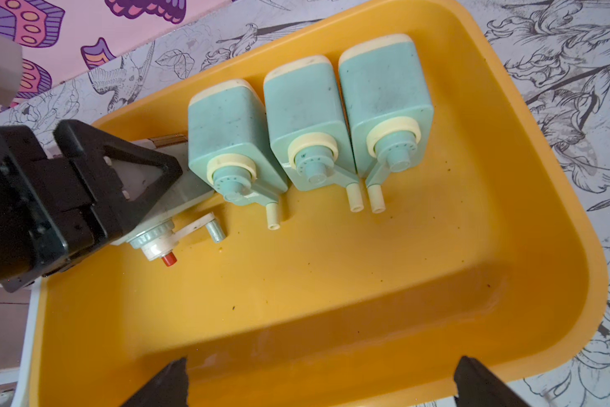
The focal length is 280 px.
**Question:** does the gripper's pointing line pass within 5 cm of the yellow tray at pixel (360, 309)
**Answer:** No

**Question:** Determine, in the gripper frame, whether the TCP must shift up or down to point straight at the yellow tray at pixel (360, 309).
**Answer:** Down

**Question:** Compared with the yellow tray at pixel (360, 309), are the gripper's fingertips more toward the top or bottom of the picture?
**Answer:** Bottom

